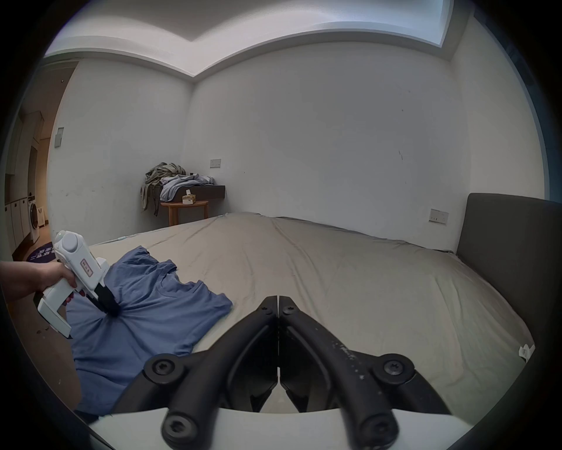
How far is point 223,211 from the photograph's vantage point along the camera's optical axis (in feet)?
5.88

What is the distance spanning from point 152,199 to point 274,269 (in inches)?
74.30

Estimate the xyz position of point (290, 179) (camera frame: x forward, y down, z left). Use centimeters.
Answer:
(139.2, -39.6, -8.2)

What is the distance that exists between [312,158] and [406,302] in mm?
1193

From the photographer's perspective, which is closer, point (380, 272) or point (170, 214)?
point (380, 272)

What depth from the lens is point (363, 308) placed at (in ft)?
1.31

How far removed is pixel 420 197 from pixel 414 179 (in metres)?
0.14

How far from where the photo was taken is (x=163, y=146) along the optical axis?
1682mm

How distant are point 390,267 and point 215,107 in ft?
7.53

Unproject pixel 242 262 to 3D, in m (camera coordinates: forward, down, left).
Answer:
(0.623, 0.141, 0.149)

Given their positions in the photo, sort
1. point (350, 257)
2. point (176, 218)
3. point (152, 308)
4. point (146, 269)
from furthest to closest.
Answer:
point (176, 218), point (350, 257), point (146, 269), point (152, 308)

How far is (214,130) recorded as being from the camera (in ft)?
5.44

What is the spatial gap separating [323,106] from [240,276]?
55.12 inches

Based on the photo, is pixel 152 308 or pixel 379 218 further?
pixel 379 218

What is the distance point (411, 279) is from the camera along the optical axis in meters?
0.54

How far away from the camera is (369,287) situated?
0.50 m

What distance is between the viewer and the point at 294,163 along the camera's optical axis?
1348mm

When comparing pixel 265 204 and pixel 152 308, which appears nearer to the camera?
pixel 152 308

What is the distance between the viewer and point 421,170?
2.983 feet

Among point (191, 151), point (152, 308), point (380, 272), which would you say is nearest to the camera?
point (152, 308)

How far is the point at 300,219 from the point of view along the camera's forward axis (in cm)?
142.3

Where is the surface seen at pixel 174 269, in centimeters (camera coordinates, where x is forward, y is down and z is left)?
(49.6, 15.7, 37.7)

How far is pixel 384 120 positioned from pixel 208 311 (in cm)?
153.1
